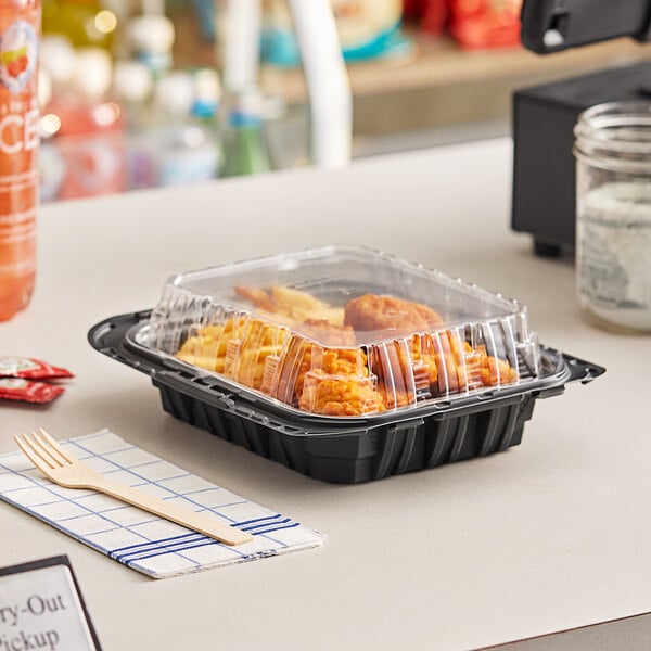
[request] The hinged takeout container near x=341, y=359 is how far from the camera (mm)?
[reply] About 1175mm.
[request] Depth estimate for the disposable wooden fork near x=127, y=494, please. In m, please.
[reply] About 1.16m.
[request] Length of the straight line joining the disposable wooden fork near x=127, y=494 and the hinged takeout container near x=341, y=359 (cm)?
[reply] About 13cm.
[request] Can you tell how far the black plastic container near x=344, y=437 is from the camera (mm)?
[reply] About 1164mm.
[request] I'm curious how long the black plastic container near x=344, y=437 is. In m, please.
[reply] About 0.26m.
